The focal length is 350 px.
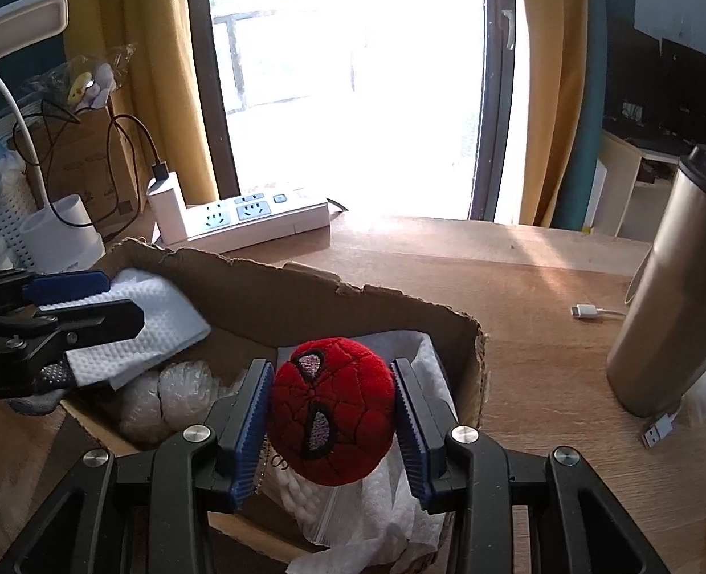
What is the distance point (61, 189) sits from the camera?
13.05 inches

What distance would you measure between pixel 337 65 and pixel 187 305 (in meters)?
1.00

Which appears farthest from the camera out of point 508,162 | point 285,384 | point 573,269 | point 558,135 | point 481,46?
point 508,162

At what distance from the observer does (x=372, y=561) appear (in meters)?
0.09

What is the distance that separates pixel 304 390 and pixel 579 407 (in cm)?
18.8

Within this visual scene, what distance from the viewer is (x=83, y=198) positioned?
0.35 meters

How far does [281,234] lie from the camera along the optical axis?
0.35 m

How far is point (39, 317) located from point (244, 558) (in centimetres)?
14.7

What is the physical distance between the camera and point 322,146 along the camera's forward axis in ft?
3.71

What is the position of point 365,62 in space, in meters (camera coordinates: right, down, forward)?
(0.049, -0.692, 0.931)

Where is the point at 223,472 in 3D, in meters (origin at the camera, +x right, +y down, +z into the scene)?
(-0.029, 0.043, 0.068)

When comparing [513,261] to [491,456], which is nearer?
[491,456]

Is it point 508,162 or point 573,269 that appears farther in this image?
point 508,162

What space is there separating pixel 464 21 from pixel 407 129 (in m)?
0.43

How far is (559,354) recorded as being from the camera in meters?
0.22

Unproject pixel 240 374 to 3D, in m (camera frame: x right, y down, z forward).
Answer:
(-0.071, 0.056, 0.211)

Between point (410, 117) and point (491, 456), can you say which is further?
point (410, 117)

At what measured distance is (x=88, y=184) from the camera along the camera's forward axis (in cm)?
34.8

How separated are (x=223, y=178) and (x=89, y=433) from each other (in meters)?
0.67

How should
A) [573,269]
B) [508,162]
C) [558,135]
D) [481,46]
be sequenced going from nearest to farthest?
1. [573,269]
2. [558,135]
3. [481,46]
4. [508,162]

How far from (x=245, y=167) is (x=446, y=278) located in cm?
105.2

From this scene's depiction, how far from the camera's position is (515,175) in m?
0.79

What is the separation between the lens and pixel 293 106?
1.02m
